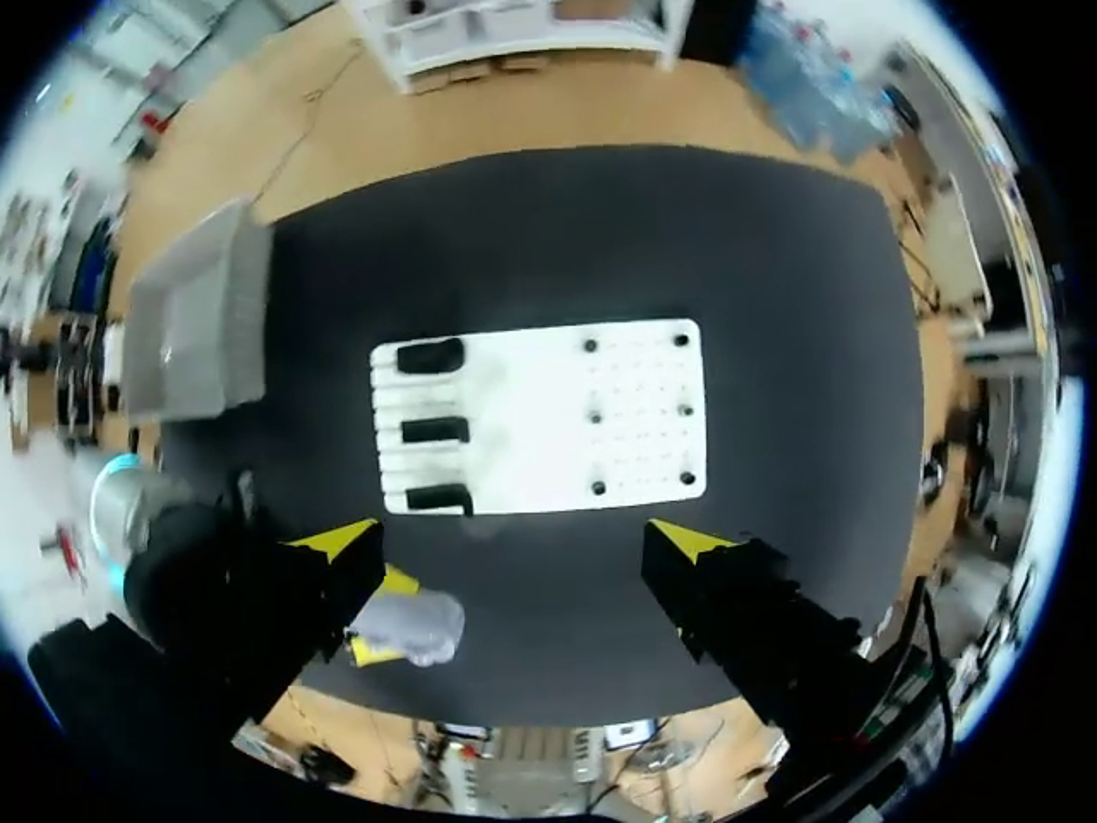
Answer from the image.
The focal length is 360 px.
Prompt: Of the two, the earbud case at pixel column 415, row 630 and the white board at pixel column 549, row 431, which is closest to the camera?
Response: The earbud case is closest.

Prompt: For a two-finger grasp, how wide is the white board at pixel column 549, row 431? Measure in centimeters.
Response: The white board at pixel column 549, row 431: about 15.8 centimeters.

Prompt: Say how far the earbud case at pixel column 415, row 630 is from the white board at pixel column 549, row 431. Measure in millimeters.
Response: About 207 millimeters.

